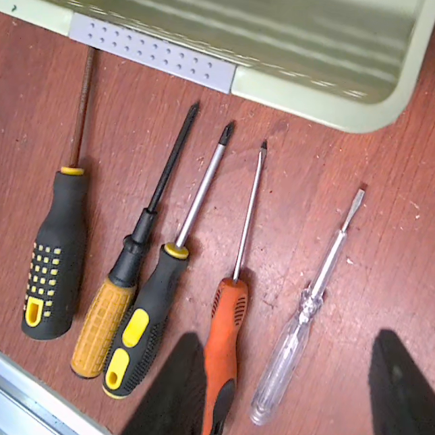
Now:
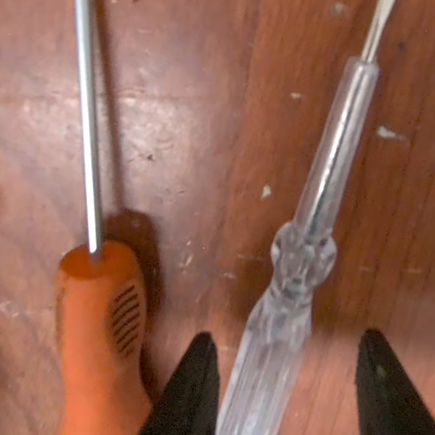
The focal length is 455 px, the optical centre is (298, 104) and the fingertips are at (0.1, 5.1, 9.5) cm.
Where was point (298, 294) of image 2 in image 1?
[303, 319]
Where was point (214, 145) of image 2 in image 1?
[285, 250]
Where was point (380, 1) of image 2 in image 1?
[350, 211]
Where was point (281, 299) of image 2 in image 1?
[298, 321]
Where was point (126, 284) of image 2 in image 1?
[243, 295]
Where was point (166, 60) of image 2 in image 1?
[276, 214]
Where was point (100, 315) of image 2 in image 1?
[232, 302]
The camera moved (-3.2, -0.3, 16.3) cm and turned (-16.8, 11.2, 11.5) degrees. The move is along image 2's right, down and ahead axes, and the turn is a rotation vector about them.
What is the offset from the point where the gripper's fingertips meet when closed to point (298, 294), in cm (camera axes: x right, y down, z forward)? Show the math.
Same point in image 1: (303, 319)
Lens distortion: small, but non-square pixels can throw off triangulation
Depth ≈ 10.0 cm
Right of the camera ≈ 0.0 cm
Down from the camera ≈ 3.9 cm
From the fingertips = (right, down, depth) - fingertips = (0.0, 3.9, 10.0) - (0.1, 5.1, 9.5) = (-0.1, -1.2, 0.5) cm
Between the fingers? maybe
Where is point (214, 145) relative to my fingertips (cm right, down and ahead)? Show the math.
Same point in image 1: (285, 250)
Lens distortion: small, but non-square pixels can throw off triangulation
Depth ≈ 9.4 cm
Right of the camera = (x - centre x) × depth / focal length = (214 - 298) × 9.4 / 455 = -1.7 cm
Down from the camera = (y - centre y) × depth / focal length = (145 - 104) × 9.4 / 455 = 0.8 cm
From the fingertips = (right, down, depth) - fingertips = (-1.7, 0.8, 9.4) - (0.1, 5.1, 9.5) = (-1.8, -4.3, -0.1) cm
Between the fingers? no
